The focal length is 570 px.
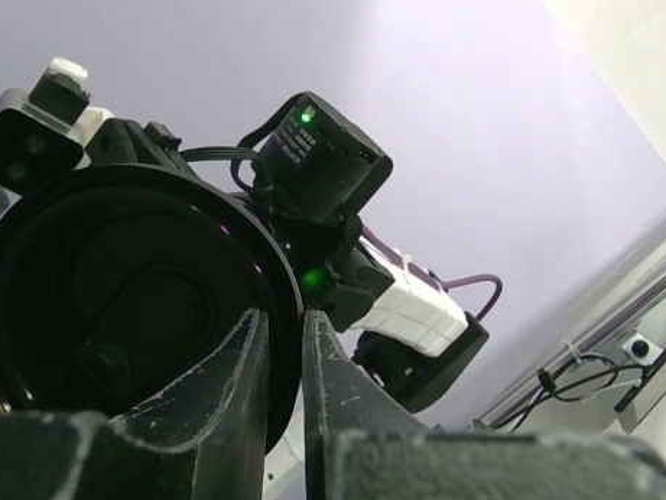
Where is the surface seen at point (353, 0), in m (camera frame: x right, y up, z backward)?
(0.029, 0.367, -0.835)

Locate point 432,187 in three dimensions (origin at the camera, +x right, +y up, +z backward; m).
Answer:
(0.153, 0.096, -0.879)

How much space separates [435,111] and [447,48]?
0.308ft

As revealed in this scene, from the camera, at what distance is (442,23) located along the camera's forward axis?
2.764 feet

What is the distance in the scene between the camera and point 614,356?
2.913ft

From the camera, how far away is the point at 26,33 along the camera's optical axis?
0.840 meters

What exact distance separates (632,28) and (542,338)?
1.617ft

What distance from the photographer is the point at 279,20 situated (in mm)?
837

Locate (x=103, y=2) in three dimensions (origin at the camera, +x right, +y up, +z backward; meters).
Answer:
(-0.345, 0.372, -0.833)

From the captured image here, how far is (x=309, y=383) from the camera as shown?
0.096 m

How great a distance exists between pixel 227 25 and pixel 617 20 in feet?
1.919

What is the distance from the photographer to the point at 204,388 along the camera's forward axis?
0.090 metres

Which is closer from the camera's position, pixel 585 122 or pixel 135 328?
pixel 135 328

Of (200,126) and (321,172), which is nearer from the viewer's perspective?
(321,172)

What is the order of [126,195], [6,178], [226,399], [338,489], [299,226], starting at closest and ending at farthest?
[338,489], [226,399], [126,195], [6,178], [299,226]

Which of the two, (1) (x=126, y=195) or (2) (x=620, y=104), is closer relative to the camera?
(1) (x=126, y=195)

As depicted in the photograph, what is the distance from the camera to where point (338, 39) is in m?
0.843

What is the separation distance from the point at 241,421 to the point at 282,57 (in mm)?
830

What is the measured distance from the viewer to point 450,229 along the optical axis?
2.920ft

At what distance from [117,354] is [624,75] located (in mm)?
920

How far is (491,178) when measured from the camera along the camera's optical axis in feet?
2.881

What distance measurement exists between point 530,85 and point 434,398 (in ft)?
1.700

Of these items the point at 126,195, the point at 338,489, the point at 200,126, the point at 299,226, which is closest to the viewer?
the point at 338,489
